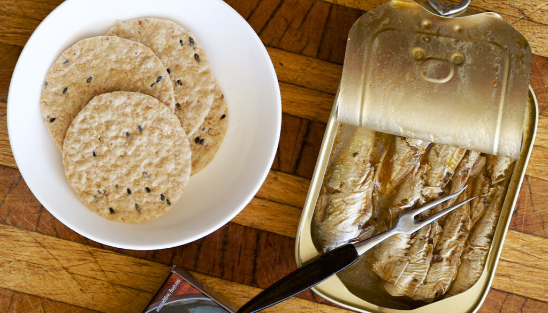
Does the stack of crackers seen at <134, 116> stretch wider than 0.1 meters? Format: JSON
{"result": false}
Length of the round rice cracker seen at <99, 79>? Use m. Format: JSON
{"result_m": 0.050}
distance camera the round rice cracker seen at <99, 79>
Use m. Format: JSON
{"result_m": 0.202}
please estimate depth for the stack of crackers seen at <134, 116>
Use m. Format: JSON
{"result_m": 0.200}
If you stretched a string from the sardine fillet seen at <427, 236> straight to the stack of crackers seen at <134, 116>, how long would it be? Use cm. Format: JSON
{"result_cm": 13.1}
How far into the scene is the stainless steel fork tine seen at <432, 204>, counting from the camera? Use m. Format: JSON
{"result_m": 0.210}
